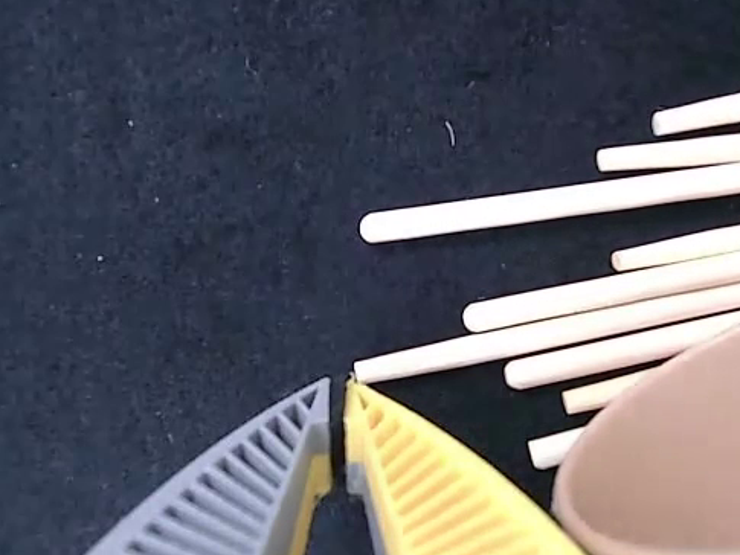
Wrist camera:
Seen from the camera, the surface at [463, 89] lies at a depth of 13.9 cm.
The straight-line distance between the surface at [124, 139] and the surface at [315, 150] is 3.9 cm.
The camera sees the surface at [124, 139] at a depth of 14.1 cm.
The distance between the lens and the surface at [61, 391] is 13.5 cm.
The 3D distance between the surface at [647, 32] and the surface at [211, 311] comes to 10.2 cm.
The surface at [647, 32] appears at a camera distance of 13.8 cm.
